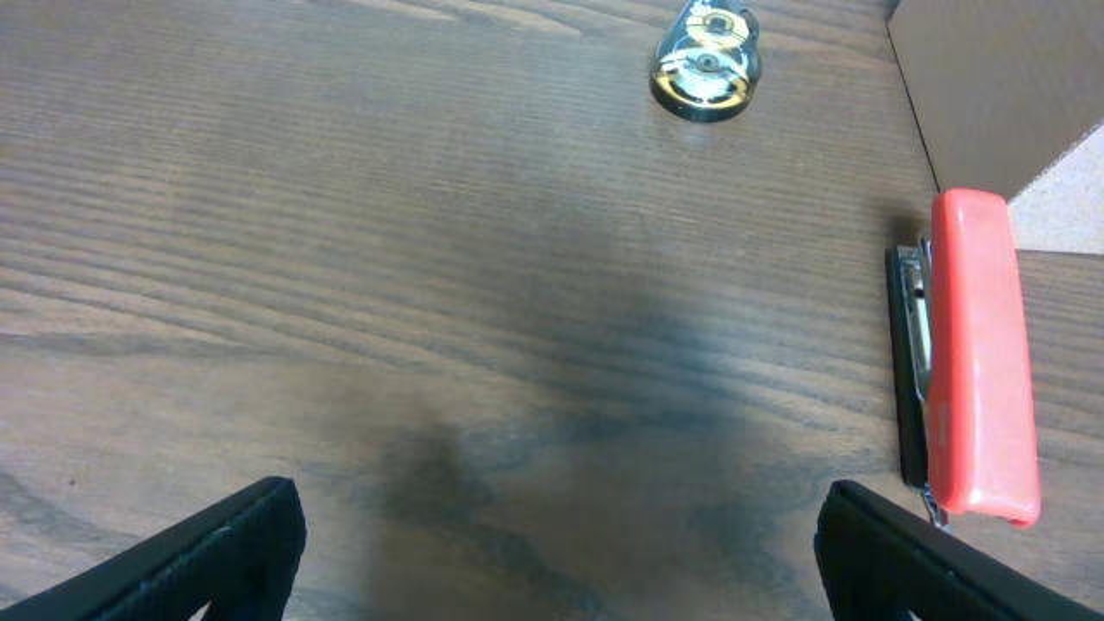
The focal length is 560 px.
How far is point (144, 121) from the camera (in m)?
0.24
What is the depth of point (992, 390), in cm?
15.3
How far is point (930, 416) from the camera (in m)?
0.17
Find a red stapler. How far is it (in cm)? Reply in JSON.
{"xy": [956, 299], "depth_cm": 16.4}
